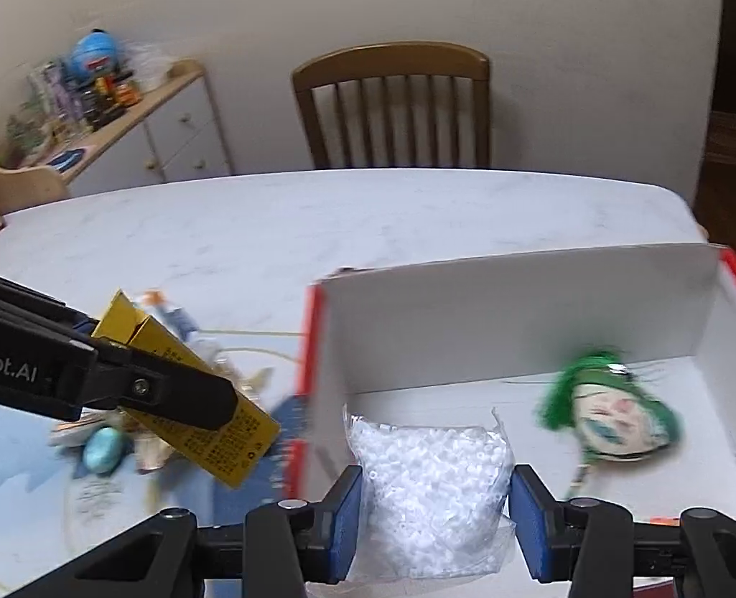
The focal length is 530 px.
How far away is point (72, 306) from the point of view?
0.586 meters

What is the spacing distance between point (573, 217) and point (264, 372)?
0.350 meters

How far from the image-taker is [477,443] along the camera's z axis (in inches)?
5.50

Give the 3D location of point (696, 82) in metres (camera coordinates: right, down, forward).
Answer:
(0.770, -0.553, 1.049)

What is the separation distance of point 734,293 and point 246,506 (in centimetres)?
36.1

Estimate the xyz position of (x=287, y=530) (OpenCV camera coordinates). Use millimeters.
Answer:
(-15, 39, 85)

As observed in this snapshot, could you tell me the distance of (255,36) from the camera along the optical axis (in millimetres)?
1239

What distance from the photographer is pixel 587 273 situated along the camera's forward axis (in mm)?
328

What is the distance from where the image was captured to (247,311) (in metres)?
0.510

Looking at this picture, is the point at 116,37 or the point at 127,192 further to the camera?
the point at 116,37

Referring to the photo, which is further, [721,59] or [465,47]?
[721,59]

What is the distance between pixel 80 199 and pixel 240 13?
2.206 feet

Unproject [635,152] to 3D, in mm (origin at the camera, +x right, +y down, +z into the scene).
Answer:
(670, -392, 1222)

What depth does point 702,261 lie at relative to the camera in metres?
0.312

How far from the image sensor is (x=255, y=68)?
51.09 inches

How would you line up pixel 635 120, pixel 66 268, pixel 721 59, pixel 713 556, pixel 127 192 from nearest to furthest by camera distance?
pixel 713 556
pixel 66 268
pixel 127 192
pixel 635 120
pixel 721 59

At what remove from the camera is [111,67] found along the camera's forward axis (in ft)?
3.922

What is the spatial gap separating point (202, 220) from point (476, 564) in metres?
0.620

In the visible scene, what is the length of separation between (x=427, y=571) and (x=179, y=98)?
1338mm

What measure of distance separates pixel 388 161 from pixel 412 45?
0.303m

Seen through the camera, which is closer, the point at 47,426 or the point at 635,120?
the point at 47,426

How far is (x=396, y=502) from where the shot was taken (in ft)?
0.440

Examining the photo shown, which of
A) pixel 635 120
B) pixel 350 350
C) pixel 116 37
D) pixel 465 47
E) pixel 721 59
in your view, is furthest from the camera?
pixel 721 59
